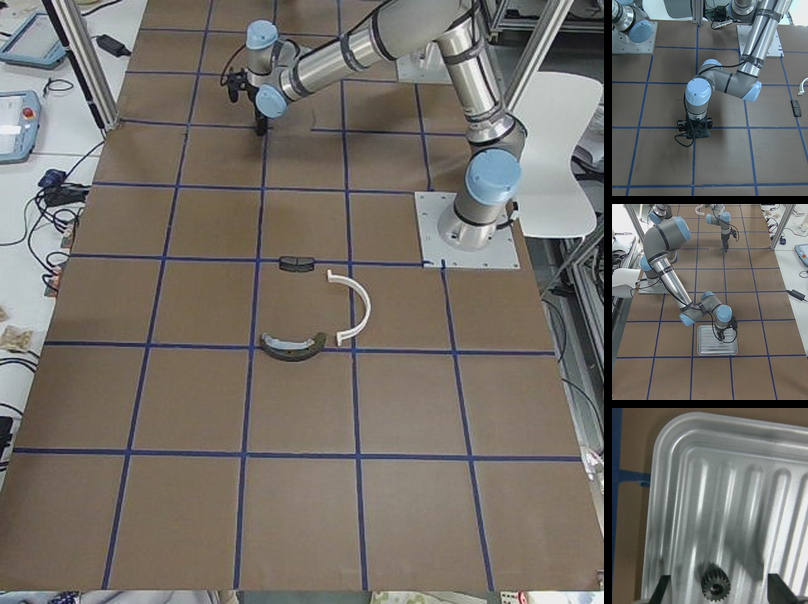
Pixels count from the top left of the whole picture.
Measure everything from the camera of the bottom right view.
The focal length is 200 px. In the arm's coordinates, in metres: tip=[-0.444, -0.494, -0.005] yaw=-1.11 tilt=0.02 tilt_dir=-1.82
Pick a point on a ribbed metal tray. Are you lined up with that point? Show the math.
Ribbed metal tray: pixel (694, 421)
Going straight down, the gripper lands at: (718, 582)
Error right in the picture ~ -0.015 m
Error up in the picture ~ 0.119 m
Picture right, in the arm's axes = (cos(yaw), sin(yaw)) = (cos(-1.11), sin(-1.11)) = (0.445, -0.896)
Picture up, in the arm's axes = (-sin(yaw), cos(yaw)) = (0.896, 0.445)
Move = error right * picture right + error up * picture up = -0.015 * (0.445, -0.896) + 0.119 * (0.896, 0.445) = (0.100, 0.066) m
Goal = tip + move = (-0.444, -0.494) + (0.100, 0.066) = (-0.344, -0.428) m
Distance to move = sqrt(0.100**2 + 0.066**2) = 0.120 m
Lined up (within 0.02 m)? 0.120 >= 0.02, so no
